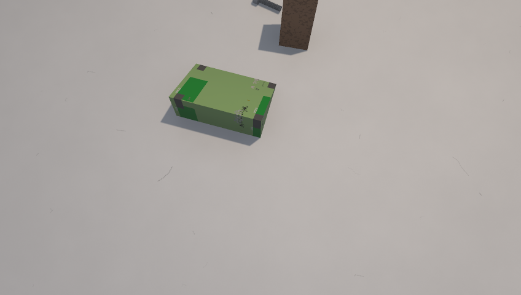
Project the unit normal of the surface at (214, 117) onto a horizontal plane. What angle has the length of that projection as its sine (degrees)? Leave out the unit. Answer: 90
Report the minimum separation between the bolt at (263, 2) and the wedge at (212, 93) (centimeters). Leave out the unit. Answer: 6.7
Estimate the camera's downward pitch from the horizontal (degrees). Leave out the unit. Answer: 70
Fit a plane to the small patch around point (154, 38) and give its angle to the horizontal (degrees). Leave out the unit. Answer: 0
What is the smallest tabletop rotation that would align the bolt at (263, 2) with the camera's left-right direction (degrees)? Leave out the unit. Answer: 28
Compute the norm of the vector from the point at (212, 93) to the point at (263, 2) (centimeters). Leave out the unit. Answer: 10.6
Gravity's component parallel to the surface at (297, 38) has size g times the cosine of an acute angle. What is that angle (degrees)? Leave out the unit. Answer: 0
